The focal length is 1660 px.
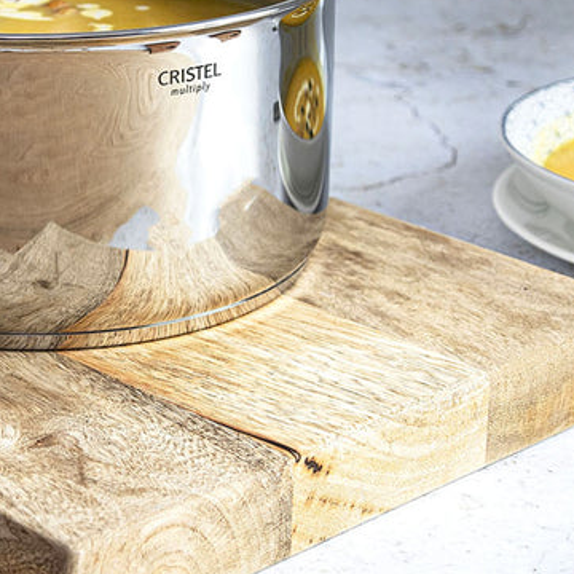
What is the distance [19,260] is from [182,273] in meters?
0.09

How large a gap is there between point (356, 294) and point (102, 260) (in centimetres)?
17

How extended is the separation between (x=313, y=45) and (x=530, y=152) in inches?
10.6

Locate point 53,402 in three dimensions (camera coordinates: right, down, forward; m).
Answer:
(-0.11, 0.05, 0.78)

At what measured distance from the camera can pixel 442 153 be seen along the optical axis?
1299 millimetres

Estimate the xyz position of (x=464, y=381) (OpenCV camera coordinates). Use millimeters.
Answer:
(86, 46, 816)

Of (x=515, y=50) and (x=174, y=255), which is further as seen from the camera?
(x=515, y=50)

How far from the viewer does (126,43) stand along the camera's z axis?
761mm

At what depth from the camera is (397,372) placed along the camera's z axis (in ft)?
2.72

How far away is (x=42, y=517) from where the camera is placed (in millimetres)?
676

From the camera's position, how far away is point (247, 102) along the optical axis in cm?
82

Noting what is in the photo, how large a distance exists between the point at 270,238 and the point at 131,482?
0.21 meters

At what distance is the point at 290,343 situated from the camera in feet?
2.81

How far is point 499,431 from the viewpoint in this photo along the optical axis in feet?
2.73

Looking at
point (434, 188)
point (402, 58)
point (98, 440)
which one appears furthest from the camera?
point (402, 58)

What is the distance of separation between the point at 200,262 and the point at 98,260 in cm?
6

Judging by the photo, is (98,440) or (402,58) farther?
(402,58)

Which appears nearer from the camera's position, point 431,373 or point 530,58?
point 431,373

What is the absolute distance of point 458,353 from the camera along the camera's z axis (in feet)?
2.80

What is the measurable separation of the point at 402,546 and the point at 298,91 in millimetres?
243

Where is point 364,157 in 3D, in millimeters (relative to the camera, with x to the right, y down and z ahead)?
(60, -100, 1288)

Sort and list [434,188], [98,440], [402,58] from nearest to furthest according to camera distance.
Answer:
[98,440] → [434,188] → [402,58]

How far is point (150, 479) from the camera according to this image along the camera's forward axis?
712mm
